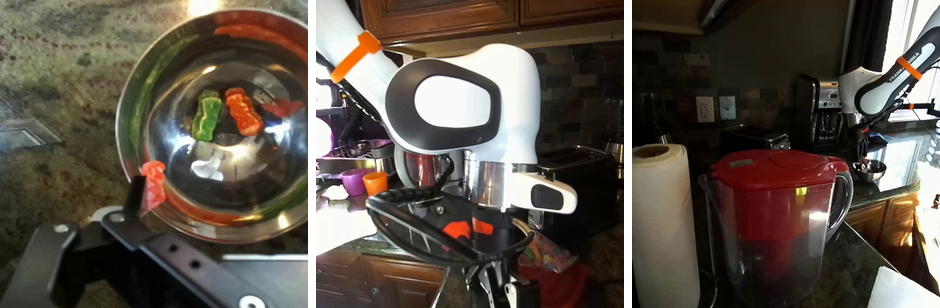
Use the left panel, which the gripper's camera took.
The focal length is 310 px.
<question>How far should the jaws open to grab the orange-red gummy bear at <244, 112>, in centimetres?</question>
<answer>I'd say 1.3 centimetres.</answer>
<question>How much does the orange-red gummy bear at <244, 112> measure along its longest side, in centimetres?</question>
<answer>I'd guess 2.9 centimetres.</answer>
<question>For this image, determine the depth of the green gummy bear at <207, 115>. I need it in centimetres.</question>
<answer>Estimated at 20.3 centimetres.</answer>
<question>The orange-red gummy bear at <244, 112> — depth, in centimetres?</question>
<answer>20.0 centimetres, roughly.</answer>
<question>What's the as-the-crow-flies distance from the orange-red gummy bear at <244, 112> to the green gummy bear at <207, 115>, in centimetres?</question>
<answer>approx 2.3 centimetres</answer>
